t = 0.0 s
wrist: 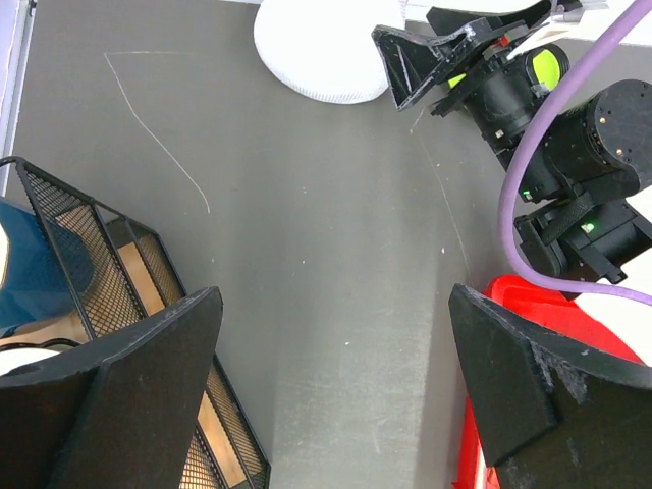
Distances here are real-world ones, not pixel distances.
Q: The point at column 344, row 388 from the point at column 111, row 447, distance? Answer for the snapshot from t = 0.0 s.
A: Around 402 millimeters.
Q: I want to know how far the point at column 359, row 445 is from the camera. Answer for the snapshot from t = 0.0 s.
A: Around 449 millimeters.
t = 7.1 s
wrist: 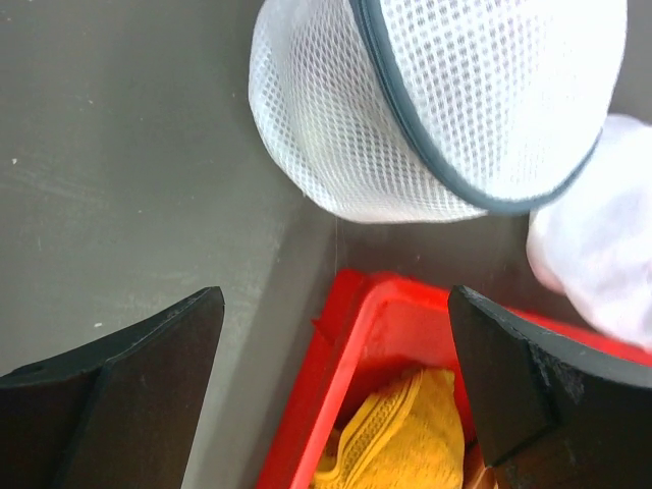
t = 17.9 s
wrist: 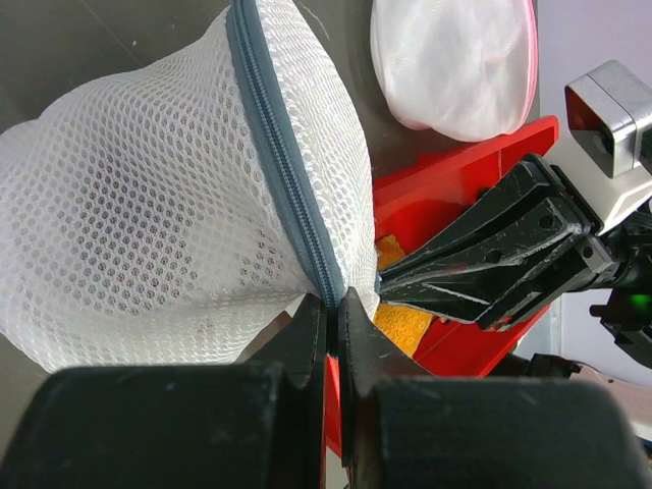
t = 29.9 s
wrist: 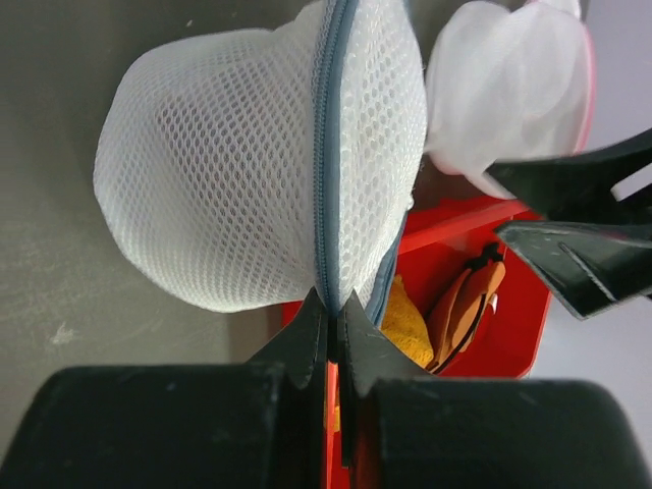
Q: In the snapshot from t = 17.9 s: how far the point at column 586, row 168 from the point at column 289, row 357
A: Around 207 millimeters.
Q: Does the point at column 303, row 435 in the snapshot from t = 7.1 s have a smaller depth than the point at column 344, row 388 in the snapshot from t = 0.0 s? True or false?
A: True.
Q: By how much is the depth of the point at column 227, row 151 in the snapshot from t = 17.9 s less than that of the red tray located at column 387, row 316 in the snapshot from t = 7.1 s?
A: 196 millimeters.
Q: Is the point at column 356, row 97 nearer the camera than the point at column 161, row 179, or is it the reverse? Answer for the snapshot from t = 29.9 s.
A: The point at column 356, row 97.
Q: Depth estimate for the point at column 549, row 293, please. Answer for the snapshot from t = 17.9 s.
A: Around 233 millimeters.
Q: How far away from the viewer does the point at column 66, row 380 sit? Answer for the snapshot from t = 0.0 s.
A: Around 66 millimeters.
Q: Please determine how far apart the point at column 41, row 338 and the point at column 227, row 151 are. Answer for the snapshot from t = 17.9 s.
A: Around 104 millimeters.
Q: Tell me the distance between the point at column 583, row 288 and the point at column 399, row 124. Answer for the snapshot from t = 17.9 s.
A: Around 261 millimeters.
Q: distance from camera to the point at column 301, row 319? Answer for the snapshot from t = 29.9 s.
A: Around 108 millimeters.
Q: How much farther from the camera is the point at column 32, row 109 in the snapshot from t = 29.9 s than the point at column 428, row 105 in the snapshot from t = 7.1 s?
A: 52 millimeters.
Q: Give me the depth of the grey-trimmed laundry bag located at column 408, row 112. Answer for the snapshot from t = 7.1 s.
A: Around 141 millimeters.
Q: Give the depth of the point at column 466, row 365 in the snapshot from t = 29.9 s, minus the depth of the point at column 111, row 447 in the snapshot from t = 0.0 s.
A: 519 millimeters.
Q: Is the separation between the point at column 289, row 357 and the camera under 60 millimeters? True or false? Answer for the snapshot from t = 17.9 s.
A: False.
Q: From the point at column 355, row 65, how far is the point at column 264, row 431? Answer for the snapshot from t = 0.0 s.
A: Around 410 millimeters.
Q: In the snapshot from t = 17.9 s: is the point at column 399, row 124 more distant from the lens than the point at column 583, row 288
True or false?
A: True.
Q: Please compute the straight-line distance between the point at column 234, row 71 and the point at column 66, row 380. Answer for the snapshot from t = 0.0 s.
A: Around 495 millimeters.
